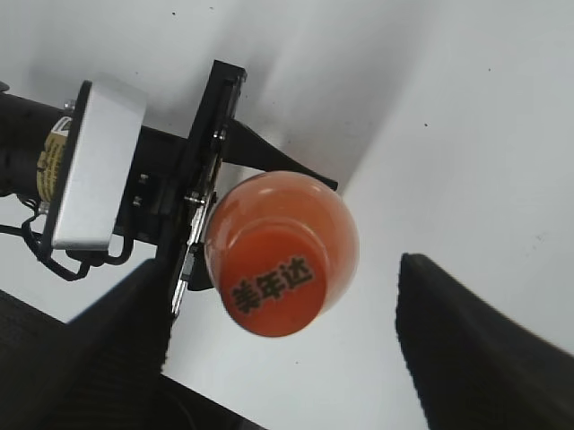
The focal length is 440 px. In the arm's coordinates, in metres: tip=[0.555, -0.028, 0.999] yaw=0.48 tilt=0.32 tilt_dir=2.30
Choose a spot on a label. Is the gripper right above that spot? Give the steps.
Label: pixel (50, 157)
Where the gripper would land: (285, 290)
Error right in the picture ≈ -0.133 m
Error up in the picture ≈ 0.034 m
Picture right, in the arm's axes = (cos(yaw), sin(yaw)) = (cos(0.48), sin(0.48)) = (0.887, 0.462)
Picture up, in the arm's axes = (-sin(yaw), cos(yaw)) = (-0.462, 0.887)
Move = error right × picture right + error up × picture up = -0.133 × (0.887, 0.462) + 0.034 × (-0.462, 0.887) = (-0.134, -0.031) m
Target = tip + move = (0.555, -0.028) + (-0.134, -0.031) = (0.421, -0.059) m
Distance to move = √((-0.134)² + (-0.031)²) = 0.138 m
Lined up (within 0.02 m)? 0.138 ≥ 0.02, so no
